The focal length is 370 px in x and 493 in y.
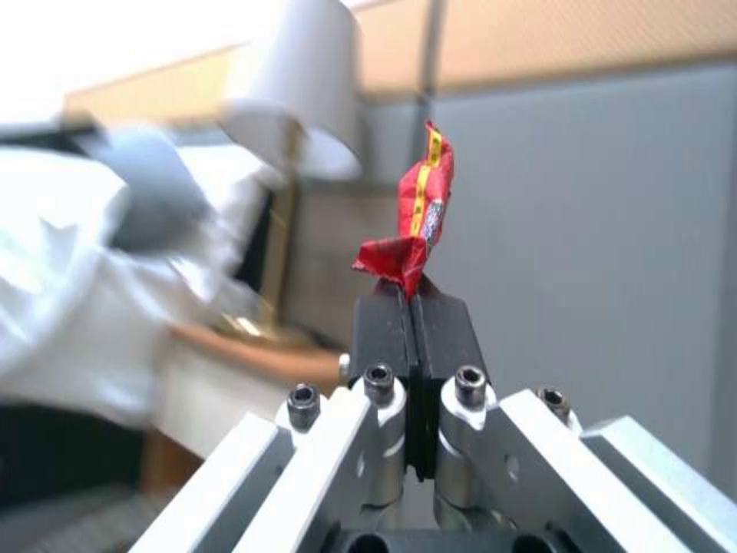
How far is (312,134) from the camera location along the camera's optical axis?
2.729 ft

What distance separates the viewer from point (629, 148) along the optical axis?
23.62 inches

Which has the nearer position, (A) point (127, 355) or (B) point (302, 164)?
(A) point (127, 355)

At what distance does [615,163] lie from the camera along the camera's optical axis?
2.003ft

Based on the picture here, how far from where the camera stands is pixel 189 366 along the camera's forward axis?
0.649 m

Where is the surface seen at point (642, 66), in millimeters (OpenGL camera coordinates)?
(449, 255, -601)

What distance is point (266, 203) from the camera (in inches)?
39.14

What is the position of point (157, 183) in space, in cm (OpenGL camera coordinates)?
(-41.5, 13.6, -73.4)

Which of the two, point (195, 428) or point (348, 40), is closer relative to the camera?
point (195, 428)

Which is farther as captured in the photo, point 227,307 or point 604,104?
point 227,307

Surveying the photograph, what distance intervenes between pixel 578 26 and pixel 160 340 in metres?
0.888

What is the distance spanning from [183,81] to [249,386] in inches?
45.53

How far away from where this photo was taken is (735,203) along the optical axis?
52.2cm

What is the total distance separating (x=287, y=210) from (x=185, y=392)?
0.355 meters

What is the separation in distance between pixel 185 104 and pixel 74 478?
102.2 centimetres

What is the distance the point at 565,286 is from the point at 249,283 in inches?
29.12

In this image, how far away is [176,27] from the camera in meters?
1.388

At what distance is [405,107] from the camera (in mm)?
860

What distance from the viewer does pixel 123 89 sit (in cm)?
160.8

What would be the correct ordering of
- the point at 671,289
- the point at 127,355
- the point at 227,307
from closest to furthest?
the point at 671,289, the point at 127,355, the point at 227,307

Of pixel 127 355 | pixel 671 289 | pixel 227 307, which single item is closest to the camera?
pixel 671 289

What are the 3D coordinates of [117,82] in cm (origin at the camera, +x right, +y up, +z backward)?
(-110.9, 63.9, -164.4)

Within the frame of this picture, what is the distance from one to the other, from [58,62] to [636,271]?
243.3 cm
